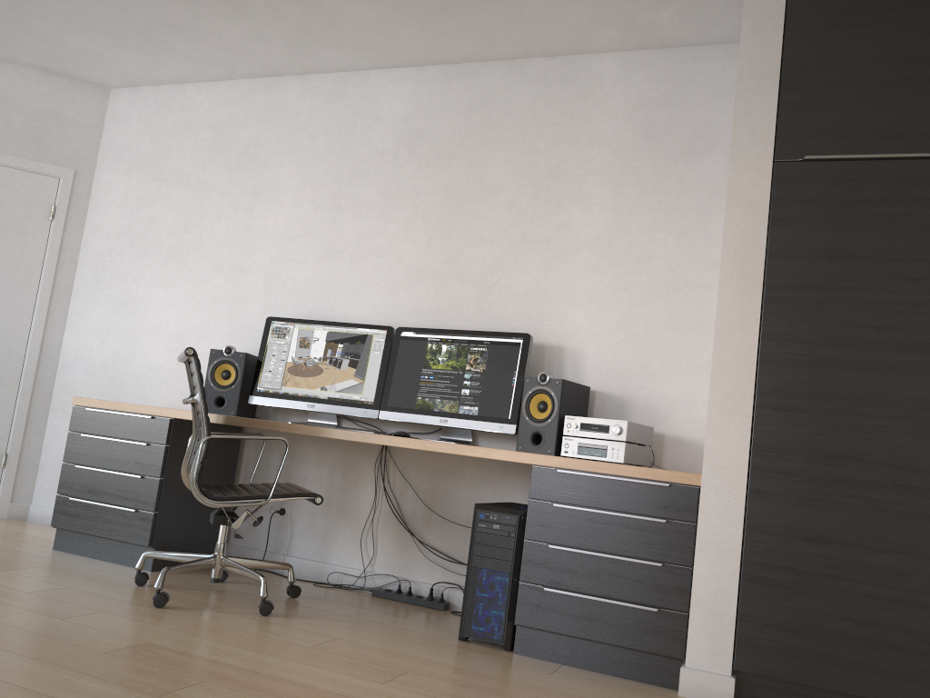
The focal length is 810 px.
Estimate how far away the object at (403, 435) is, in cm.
349.3
